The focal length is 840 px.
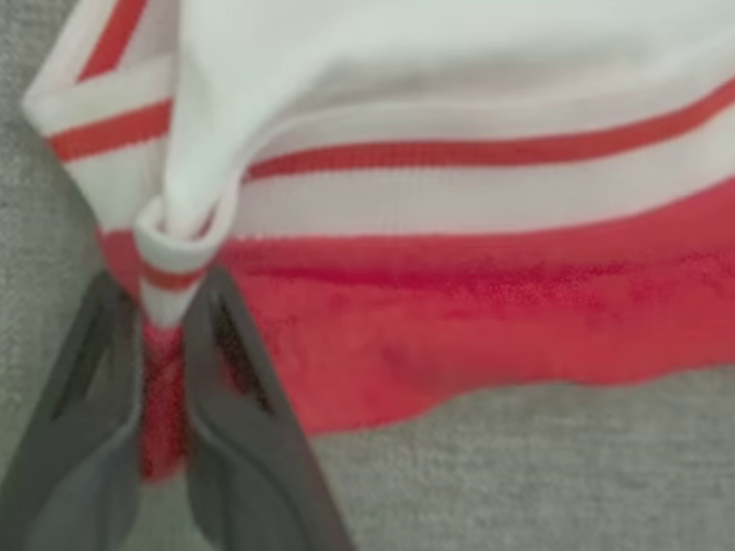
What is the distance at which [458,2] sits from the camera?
11.2 cm

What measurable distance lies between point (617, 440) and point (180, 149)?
70 millimetres

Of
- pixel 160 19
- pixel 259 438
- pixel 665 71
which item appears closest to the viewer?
pixel 259 438

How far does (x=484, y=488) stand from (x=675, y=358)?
32mm

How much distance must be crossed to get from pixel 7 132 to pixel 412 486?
0.068m

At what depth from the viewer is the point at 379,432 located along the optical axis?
0.112 m

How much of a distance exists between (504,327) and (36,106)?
66 millimetres

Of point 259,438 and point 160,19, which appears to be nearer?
point 259,438

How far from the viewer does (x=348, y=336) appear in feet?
0.361

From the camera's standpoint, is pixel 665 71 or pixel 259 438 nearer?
pixel 259 438

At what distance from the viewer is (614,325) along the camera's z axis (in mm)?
123

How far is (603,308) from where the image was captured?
0.123m

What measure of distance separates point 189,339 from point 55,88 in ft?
0.119

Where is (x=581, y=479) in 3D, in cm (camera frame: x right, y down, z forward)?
(2.7, 2.6, 12.1)

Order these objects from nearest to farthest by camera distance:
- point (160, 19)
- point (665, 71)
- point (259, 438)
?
point (259, 438) → point (160, 19) → point (665, 71)

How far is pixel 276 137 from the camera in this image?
105 millimetres

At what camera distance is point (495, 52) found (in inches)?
4.48

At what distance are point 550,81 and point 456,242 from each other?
25mm

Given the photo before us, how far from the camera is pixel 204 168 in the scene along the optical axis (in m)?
0.097

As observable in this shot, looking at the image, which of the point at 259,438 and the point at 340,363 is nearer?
the point at 259,438

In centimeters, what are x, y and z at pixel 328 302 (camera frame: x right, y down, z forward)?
(-0.5, 0.3, 11.0)

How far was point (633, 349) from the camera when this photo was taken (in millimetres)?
124

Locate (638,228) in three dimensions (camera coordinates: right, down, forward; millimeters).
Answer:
(34, -7, 123)
